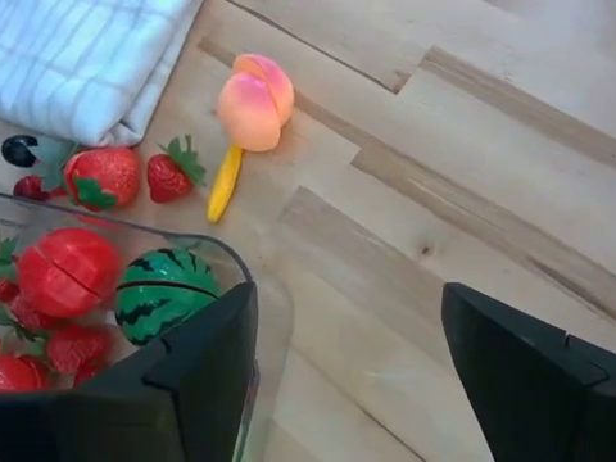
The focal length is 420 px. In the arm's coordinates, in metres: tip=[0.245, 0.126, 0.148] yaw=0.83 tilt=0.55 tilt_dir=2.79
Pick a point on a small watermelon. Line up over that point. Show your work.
Small watermelon: at (167, 288)
Going straight down, the gripper lands at: (396, 294)
Gap right in the image: about -0.120 m
Gap up in the image: about 0.003 m
Image right, in the arm's axes = (cos(yaw), sin(yaw)) = (cos(0.83), sin(0.83)) = (0.675, 0.738)
Image up, in the arm's axes = (-sin(yaw), cos(yaw)) = (-0.738, 0.675)
Move = gap right * image right + gap up * image up = -0.120 * (0.675, 0.738) + 0.003 * (-0.738, 0.675) = (-0.083, -0.087) m
Goal = tip + move = (0.245, 0.126) + (-0.083, -0.087) = (0.162, 0.039) m
Length of the move = sqrt((-0.083)^2 + (-0.087)^2) = 0.120 m
Lined up before the move (within 0.02 m)? 0.120 >= 0.02, so no
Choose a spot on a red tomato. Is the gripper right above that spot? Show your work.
Red tomato: at (71, 267)
Going straight down, the gripper lands at: (396, 294)
Gap right in the image: about -0.187 m
Gap up in the image: about 0.015 m
Image right, in the arm's axes = (cos(yaw), sin(yaw)) = (cos(0.83), sin(0.83)) = (0.675, 0.738)
Image up, in the arm's axes = (-sin(yaw), cos(yaw)) = (-0.738, 0.675)
Move = gap right * image right + gap up * image up = -0.187 * (0.675, 0.738) + 0.015 * (-0.738, 0.675) = (-0.137, -0.128) m
Goal = tip + move = (0.245, 0.126) + (-0.137, -0.128) = (0.108, -0.002) m
Length of the move = sqrt((-0.137)^2 + (-0.128)^2) = 0.187 m
Lined up (within 0.02 m)? 0.187 >= 0.02, so no
